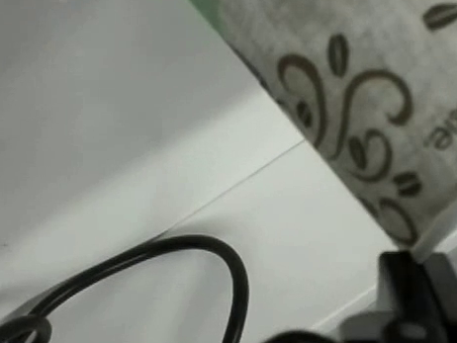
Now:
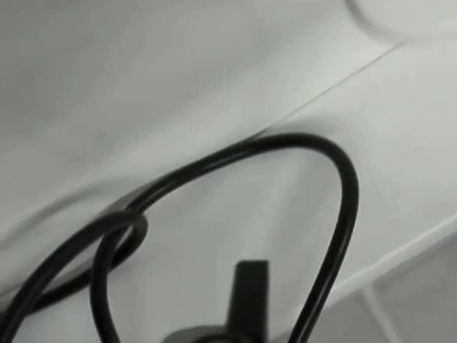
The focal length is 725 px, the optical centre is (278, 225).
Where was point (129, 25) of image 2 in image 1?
[23, 151]
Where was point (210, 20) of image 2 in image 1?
[101, 142]
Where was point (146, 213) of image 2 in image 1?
[49, 317]
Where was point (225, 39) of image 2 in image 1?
[117, 157]
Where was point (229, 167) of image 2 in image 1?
[131, 270]
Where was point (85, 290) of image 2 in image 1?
out of view
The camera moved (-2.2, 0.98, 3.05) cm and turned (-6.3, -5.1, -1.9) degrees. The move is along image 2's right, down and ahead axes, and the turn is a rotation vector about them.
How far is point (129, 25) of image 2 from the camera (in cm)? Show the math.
Same point in image 1: (23, 151)
Lens distortion: small
Corrected for the turn = (23, 151) rotated by (6.3, 5.1, 1.9) degrees = (94, 65)
Parallax in y = 65 - 25 = 40 px
Pixels from centre = 65 - 225 = -160 px
Depth = (focal length × move down - pixels from centre × move ahead) / parallax = (725 × 0.98 - (-160) × 3.05) / 40 = (710.5 - (-488)) / 40 = 1198.5 / 40 = 30.0 cm
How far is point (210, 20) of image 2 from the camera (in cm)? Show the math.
Same point in image 1: (101, 142)
Lens distortion: small
Corrected for the turn = (101, 142) rotated by (6.3, 5.1, 1.9) degrees = (170, 57)
Parallax in x = 170 - 210 = -40 px
Pixels from centre = 170 - 278 = -108 px
Depth = (focal length × move right - pixels from centre × move ahead) / parallax = (725 × (-2.2) - (-108) × 3.05) / (-40) = (-1595 - (-329.4)) / (-40) = -1265.6 / (-40) = 31.6 cm
